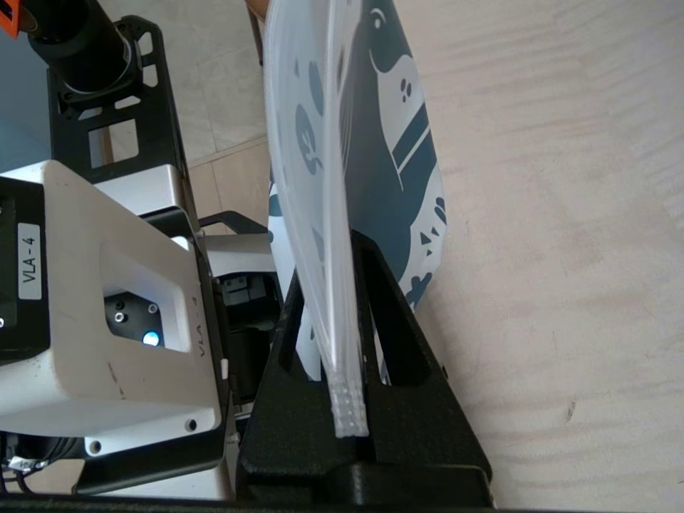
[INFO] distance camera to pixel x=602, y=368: 24.8 centimetres
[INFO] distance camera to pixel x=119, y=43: 50.0 centimetres
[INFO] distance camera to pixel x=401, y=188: 14.9 centimetres
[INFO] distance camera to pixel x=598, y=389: 24.5 centimetres
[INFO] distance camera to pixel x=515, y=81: 30.0 centimetres
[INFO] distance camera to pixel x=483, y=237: 27.6 centimetres
